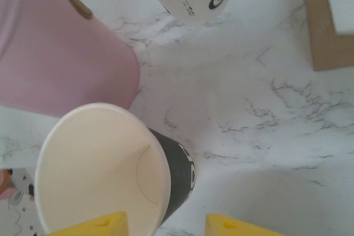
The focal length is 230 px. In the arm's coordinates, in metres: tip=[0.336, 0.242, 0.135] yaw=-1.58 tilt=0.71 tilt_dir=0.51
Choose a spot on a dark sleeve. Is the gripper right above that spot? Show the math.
Dark sleeve: pixel (180, 168)
Going straight down, the gripper lands at: (222, 194)
Gap right in the image ≈ -0.016 m
Gap up in the image ≈ 0.022 m
Image right, in the arm's axes = (cos(yaw), sin(yaw)) = (cos(-1.58), sin(-1.58)) = (-0.009, -1.000)
Image up, in the arm's axes = (-sin(yaw), cos(yaw)) = (1.000, -0.009)
Move = gap right · image right + gap up · image up = -0.016 · (-0.009, -1.000) + 0.022 · (1.000, -0.009) = (0.022, 0.016) m
Goal = tip + move = (0.336, 0.242) + (0.022, 0.016) = (0.358, 0.258) m
Length of the move = √(0.022² + 0.016²) = 0.027 m
Lined up (within 0.02 m)? 0.027 ≥ 0.02, so no
